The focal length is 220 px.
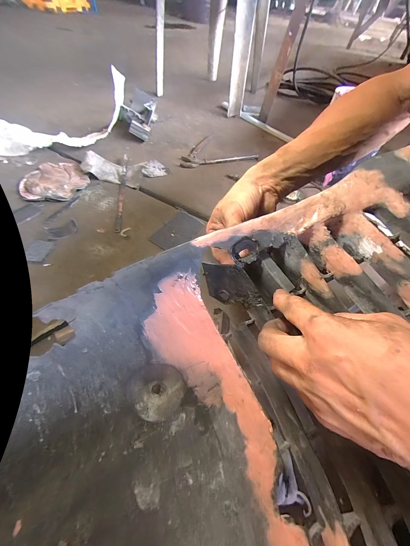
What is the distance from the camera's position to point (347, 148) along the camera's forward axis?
0.29 metres

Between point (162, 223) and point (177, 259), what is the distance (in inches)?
11.65

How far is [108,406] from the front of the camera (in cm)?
24.8

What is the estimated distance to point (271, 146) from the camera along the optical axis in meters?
0.78

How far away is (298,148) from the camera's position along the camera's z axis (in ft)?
0.94

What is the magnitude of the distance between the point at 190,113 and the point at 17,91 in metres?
0.59

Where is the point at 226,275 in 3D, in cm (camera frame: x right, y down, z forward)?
(2.4, 0.2, 24.3)

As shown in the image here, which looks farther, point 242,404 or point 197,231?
point 197,231

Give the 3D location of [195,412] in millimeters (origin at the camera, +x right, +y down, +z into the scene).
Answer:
(-10, 149, 239)

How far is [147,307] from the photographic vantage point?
0.24 meters

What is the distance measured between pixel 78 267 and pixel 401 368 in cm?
45.1

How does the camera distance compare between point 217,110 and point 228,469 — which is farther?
point 217,110

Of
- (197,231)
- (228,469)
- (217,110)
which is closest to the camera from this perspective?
(228,469)

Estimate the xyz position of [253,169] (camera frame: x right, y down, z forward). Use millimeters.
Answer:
(60, -130, 280)

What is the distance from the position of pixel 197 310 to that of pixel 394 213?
0.20m

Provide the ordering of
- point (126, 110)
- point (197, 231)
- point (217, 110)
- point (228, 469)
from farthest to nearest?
point (217, 110)
point (126, 110)
point (197, 231)
point (228, 469)

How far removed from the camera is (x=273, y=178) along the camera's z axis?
0.921 feet

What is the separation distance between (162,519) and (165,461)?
0.04 meters

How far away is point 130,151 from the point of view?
67.4 cm

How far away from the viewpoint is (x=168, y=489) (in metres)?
0.22

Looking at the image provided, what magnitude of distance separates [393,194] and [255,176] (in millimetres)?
140

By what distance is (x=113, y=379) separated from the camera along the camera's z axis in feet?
0.81

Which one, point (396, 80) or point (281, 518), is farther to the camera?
point (396, 80)
